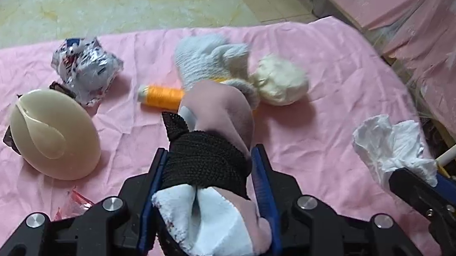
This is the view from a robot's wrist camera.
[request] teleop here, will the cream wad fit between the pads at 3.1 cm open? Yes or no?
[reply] no
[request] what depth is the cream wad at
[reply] 21.4 cm
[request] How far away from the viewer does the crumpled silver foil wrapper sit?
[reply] 21.6 cm
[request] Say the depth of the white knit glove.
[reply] 19.5 cm
